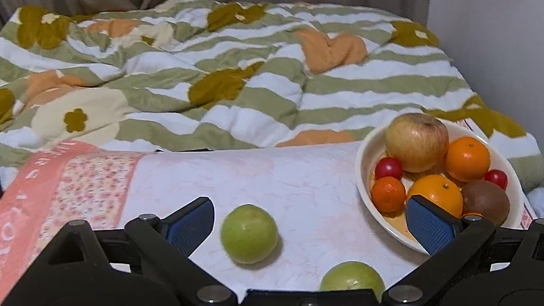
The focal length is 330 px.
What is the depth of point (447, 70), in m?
0.893
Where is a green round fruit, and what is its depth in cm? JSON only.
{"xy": [248, 229], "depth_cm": 26.2}
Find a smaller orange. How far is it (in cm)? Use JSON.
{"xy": [468, 158], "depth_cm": 33.9}
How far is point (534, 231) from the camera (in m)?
0.081
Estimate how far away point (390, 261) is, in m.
0.288
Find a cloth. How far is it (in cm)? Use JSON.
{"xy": [193, 72], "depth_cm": 81.7}
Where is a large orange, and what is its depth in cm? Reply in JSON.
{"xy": [439, 189], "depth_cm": 29.1}
